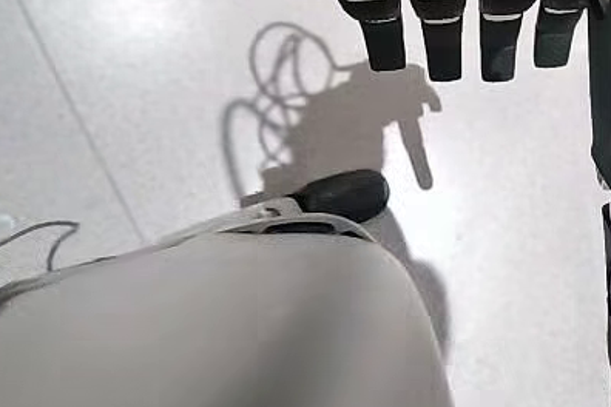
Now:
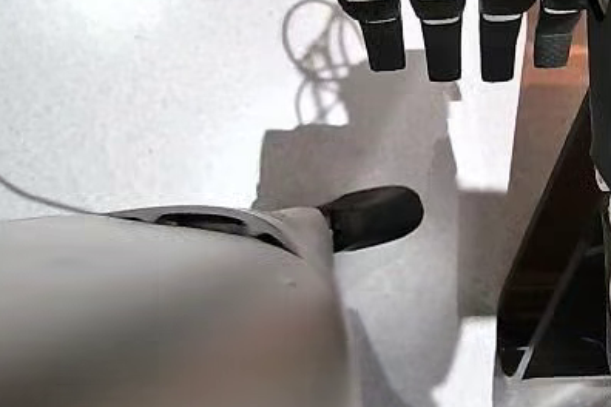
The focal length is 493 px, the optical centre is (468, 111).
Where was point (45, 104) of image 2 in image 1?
[215, 144]
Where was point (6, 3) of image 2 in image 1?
[178, 53]
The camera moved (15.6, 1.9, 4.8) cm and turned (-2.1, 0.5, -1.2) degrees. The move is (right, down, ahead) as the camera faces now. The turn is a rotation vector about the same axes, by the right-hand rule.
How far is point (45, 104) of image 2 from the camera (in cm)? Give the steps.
In image 1: (215, 144)
Lens distortion: small
Without the rotation = (215, 144) rotated by (2.1, -0.5, 1.2) degrees = (209, 121)
Shift in x = 209 - 45 = 164 px
Pixels from centre = 209 - 468 = -259 px
Depth = (focal length * move right - pixels from centre * move ahead) / shift = (493 * 15.6 - (-259) * 4.8) / 164 = (7690.8 - (-1243.2)) / 164 = 8934 / 164 = 54.5 cm
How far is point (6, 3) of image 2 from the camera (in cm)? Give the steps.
In image 1: (178, 53)
Lens distortion: small
Without the rotation = (178, 53) rotated by (2.1, -0.5, 1.2) degrees = (172, 28)
Shift in x = 172 - 6 = 166 px
Pixels from centre = 172 - 468 = -296 px
Depth = (focal length * move right - pixels from centre * move ahead) / shift = (493 * 15.6 - (-296) * 4.8) / 166 = (7690.8 - (-1420.8)) / 166 = 9111.6 / 166 = 54.9 cm
